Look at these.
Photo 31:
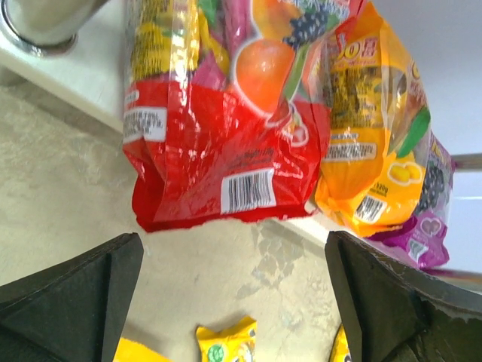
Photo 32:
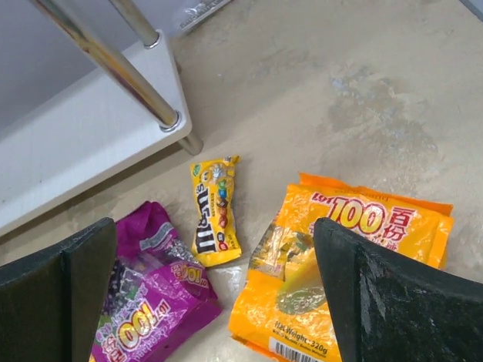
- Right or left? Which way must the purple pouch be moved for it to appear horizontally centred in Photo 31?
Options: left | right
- left
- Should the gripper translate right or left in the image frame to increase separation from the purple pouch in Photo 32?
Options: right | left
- right
